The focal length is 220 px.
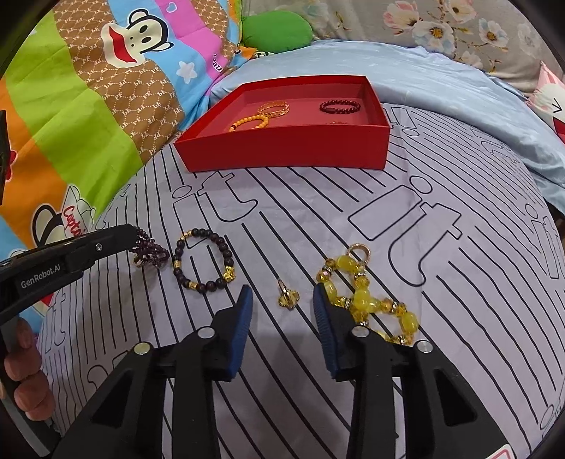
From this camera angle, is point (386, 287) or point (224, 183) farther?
point (224, 183)

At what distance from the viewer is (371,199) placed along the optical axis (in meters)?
0.18

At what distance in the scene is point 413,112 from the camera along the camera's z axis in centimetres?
27.6

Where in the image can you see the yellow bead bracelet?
(367,298)

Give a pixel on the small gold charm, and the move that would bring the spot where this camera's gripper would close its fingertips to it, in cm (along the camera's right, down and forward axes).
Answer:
(288, 300), offset (0.2, 0.5, 1.3)

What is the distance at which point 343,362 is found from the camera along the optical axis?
0.07 meters

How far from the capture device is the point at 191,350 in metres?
0.06

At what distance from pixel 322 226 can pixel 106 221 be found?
0.30 m

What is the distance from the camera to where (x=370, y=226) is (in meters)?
0.16

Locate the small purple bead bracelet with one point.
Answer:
[150,252]

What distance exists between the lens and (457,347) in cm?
9.6

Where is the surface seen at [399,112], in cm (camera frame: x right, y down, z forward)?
(19.1, -20.6, 27.9)

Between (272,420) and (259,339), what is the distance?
56 millimetres

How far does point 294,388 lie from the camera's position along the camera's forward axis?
4.29 inches

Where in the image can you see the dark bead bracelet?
(203, 259)

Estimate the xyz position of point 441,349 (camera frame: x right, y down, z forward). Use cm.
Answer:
(10.2, 7.2, 10.0)

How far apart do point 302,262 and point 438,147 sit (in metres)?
0.24

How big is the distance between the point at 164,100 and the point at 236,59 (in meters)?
0.42

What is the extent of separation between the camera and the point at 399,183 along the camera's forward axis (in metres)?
0.19
